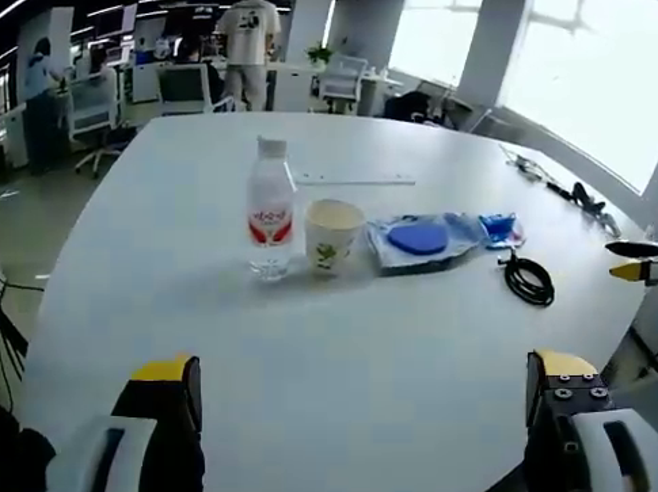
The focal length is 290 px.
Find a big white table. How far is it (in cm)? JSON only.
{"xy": [341, 336], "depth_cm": 29.8}
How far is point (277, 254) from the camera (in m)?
0.318
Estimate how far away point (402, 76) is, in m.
3.645
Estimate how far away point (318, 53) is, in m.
3.035
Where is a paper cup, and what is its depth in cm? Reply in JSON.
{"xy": [333, 235], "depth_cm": 33.3}
